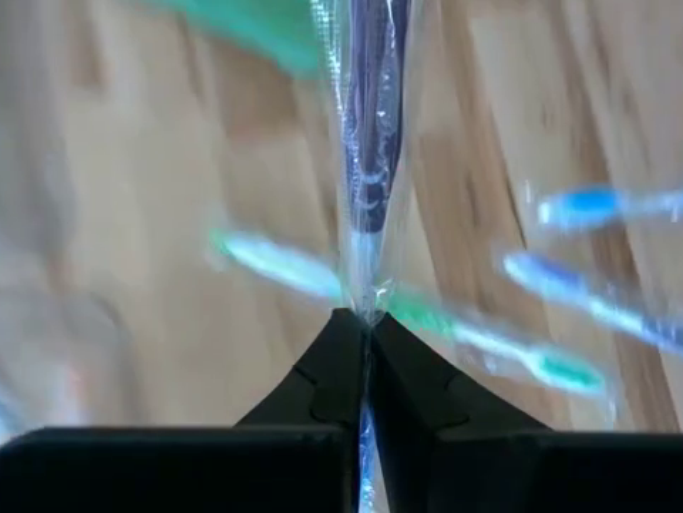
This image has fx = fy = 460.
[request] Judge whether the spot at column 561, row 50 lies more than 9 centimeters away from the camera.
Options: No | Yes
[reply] Yes
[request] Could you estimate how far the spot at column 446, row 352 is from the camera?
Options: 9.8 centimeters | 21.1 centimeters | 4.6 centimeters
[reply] 21.1 centimeters
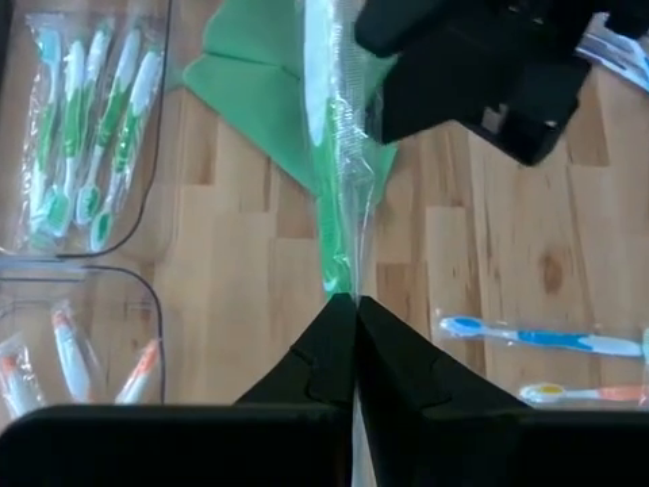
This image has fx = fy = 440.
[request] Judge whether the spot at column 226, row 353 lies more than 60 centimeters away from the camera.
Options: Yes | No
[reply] No
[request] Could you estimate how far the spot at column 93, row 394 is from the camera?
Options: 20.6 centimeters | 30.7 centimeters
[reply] 30.7 centimeters
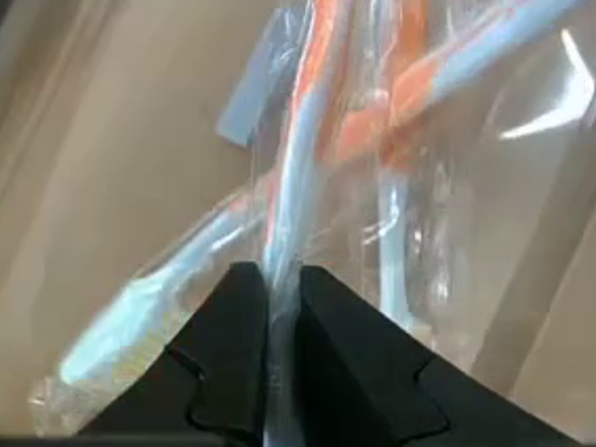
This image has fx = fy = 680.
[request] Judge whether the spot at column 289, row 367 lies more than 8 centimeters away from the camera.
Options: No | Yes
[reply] Yes
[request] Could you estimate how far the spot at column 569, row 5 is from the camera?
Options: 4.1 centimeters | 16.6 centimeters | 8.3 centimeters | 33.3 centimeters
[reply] 16.6 centimeters
